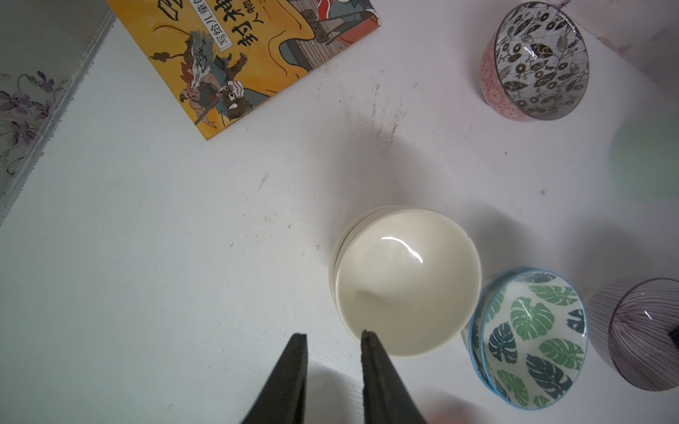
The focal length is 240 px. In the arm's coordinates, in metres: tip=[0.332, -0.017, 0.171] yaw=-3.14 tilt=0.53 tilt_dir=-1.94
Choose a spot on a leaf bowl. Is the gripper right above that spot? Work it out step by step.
Leaf bowl: at (534, 329)
Spot straight below the gripper: (304, 263)
Error right in the image ~ 0.249 m
Error up in the image ~ -0.070 m
Image right, in the arm's axes = (cos(yaw), sin(yaw)) = (cos(-3.14), sin(-3.14)) = (-1.000, -0.002)
Image up, in the arm's axes = (-sin(yaw), cos(yaw)) = (0.002, -1.000)
Move = error right * image right + error up * image up = 0.249 * (-1.000, -0.002) + (-0.070) * (0.002, -1.000) = (-0.249, 0.070) m
New position = tip + move = (0.332, -0.017) + (-0.249, 0.070) = (0.083, 0.053) m
Length of the move = sqrt((-0.249)**2 + 0.070**2) = 0.259 m
Lined up (within 0.02 m)? 0.259 >= 0.02, so no
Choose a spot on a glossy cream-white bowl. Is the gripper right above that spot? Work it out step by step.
Glossy cream-white bowl: at (406, 274)
Spot straight below the gripper: (304, 263)
Error right in the image ~ 0.098 m
Error up in the image ~ -0.007 m
Image right, in the arm's axes = (cos(yaw), sin(yaw)) = (cos(-3.14), sin(-3.14)) = (-1.000, -0.002)
Image up, in the arm's axes = (-sin(yaw), cos(yaw)) = (0.002, -1.000)
Move = error right * image right + error up * image up = 0.098 * (-1.000, -0.002) + (-0.007) * (0.002, -1.000) = (-0.098, 0.007) m
New position = tip + move = (0.332, -0.017) + (-0.098, 0.007) = (0.234, -0.010) m
Length of the move = sqrt((-0.098)**2 + 0.007**2) = 0.098 m
Lined up (within 0.02 m)? 0.098 >= 0.02, so no
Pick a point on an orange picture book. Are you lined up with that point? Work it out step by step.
Orange picture book: at (227, 52)
Spot straight below the gripper: (304, 263)
Error right in the image ~ -0.077 m
Error up in the image ~ 0.201 m
Image right, in the arm's axes = (cos(yaw), sin(yaw)) = (cos(-3.14), sin(-3.14)) = (-1.000, -0.002)
Image up, in the arm's axes = (-sin(yaw), cos(yaw)) = (0.002, -1.000)
Move = error right * image right + error up * image up = -0.077 * (-1.000, -0.002) + 0.201 * (0.002, -1.000) = (0.077, -0.201) m
New position = tip + move = (0.332, -0.017) + (0.077, -0.201) = (0.409, -0.218) m
Length of the move = sqrt(0.077**2 + (-0.201)**2) = 0.215 m
Lined up (within 0.02 m)? 0.215 >= 0.02, so no
